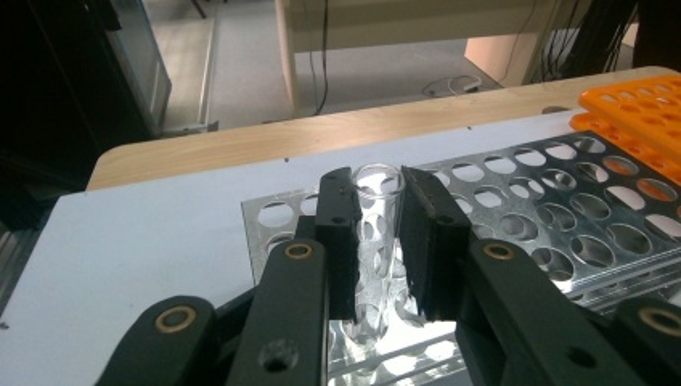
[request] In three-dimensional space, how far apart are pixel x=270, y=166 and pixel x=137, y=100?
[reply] 45.8 inches
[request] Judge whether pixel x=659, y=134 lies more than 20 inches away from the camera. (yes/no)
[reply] No
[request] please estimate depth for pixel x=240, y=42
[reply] 96.4 inches
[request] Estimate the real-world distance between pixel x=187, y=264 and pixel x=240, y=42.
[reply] 99.6 inches
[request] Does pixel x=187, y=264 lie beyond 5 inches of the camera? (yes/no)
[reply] Yes
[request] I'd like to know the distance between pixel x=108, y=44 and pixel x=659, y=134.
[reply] 52.5 inches
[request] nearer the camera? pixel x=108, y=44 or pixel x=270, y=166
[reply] Pixel x=270, y=166
